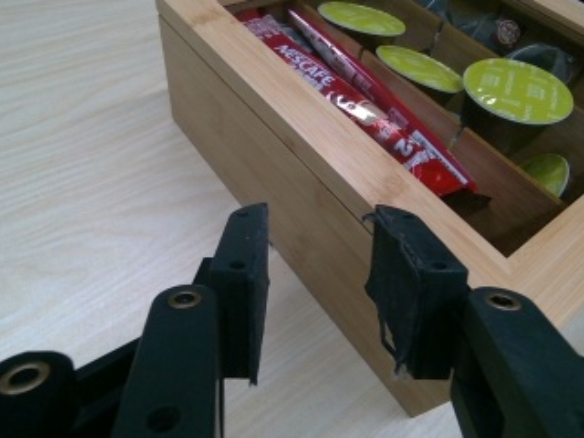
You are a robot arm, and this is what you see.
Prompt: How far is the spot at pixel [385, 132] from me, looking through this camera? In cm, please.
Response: roughly 16.5 centimetres

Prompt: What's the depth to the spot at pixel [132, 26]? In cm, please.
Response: roughly 33.3 centimetres

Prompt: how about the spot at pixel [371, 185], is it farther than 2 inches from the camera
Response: yes

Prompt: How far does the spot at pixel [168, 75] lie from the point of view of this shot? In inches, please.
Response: roughly 9.5 inches

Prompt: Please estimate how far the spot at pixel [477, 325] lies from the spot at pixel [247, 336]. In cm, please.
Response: roughly 4.2 centimetres

